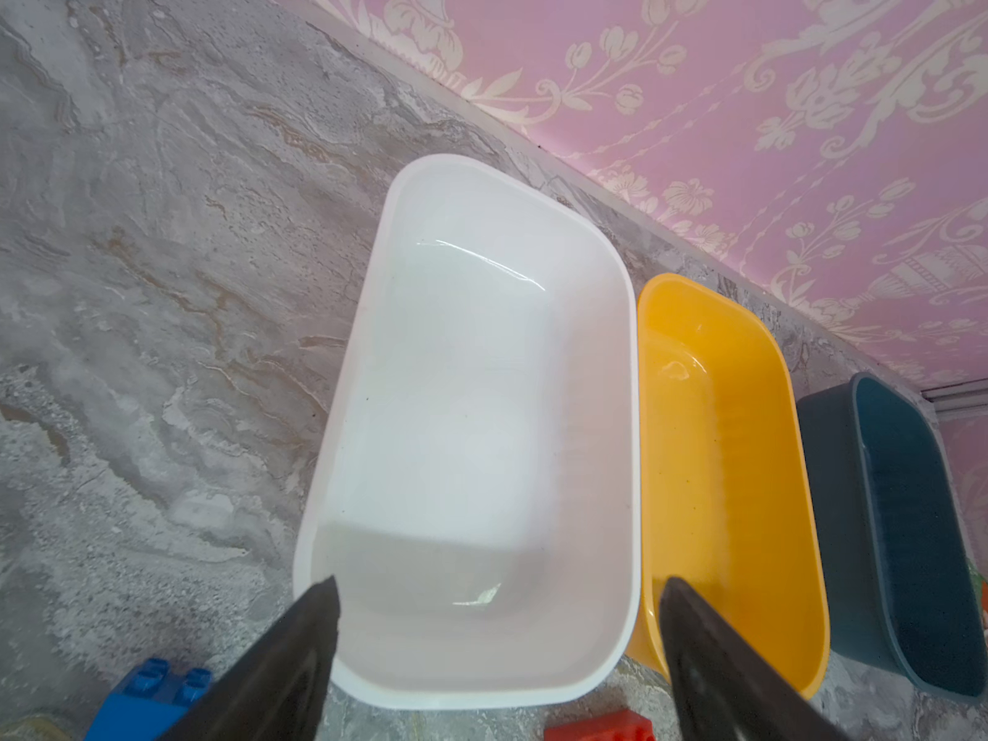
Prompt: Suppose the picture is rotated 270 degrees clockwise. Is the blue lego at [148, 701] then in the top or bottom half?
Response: bottom

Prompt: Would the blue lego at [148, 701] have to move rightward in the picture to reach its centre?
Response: yes

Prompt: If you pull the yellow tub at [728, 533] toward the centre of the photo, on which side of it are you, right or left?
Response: left

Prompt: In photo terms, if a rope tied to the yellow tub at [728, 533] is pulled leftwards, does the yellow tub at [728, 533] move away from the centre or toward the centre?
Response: toward the centre

